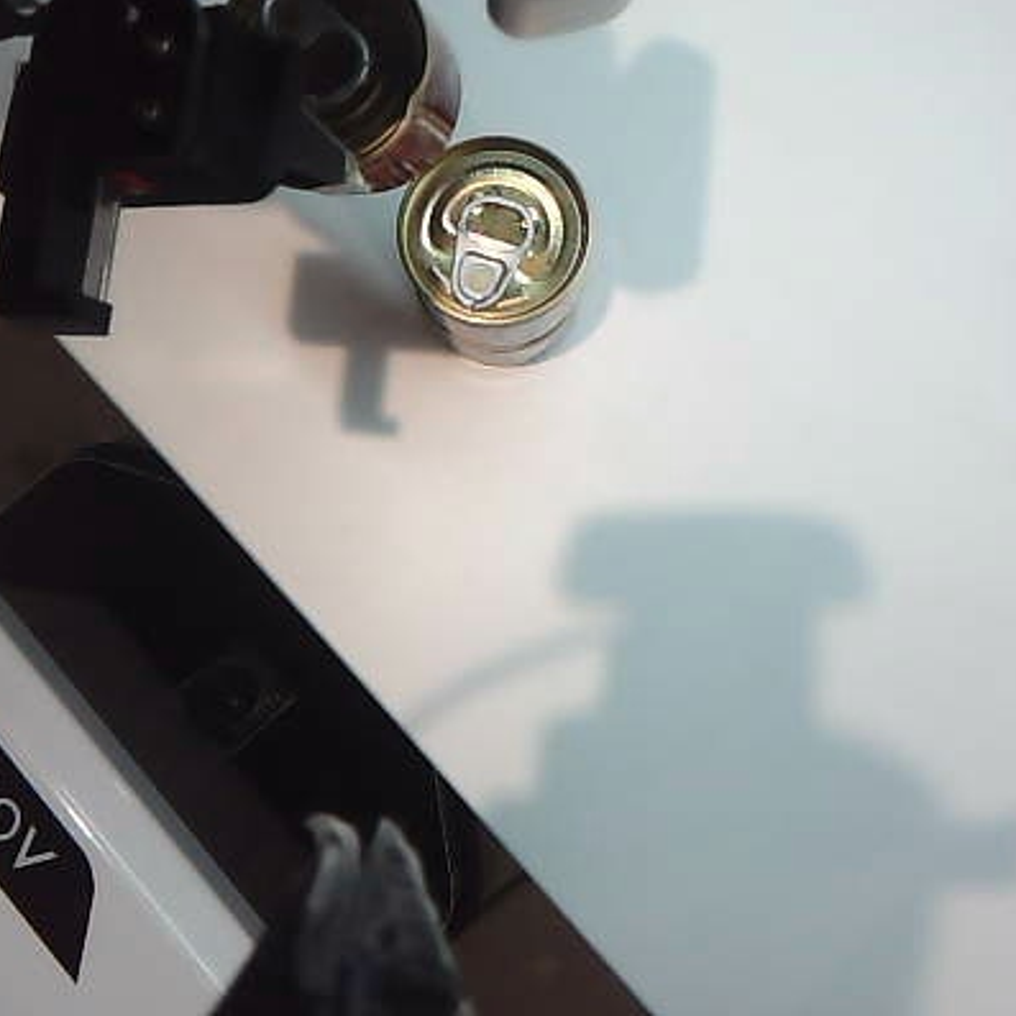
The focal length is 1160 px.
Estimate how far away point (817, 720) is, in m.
0.37
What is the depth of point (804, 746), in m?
0.37
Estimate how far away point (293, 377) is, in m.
0.39
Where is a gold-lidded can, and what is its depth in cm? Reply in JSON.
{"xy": [495, 221], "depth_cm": 32.4}
